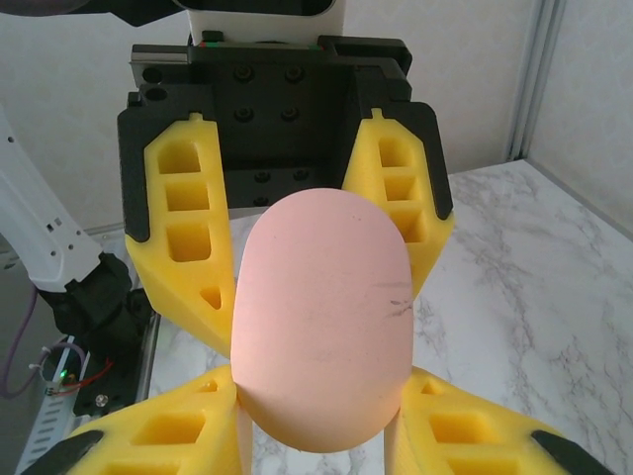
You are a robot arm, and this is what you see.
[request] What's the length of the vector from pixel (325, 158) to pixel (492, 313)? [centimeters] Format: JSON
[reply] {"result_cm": 42.7}
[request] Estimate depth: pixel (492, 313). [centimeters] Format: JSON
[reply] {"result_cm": 50.3}
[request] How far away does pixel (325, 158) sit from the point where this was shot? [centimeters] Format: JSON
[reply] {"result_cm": 16.5}
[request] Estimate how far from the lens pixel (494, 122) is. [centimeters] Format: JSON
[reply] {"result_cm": 79.5}
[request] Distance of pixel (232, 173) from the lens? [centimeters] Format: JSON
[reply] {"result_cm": 15.7}
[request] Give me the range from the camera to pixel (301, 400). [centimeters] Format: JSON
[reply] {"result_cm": 8.0}
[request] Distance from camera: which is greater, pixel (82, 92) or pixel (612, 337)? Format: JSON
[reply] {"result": "pixel (82, 92)"}
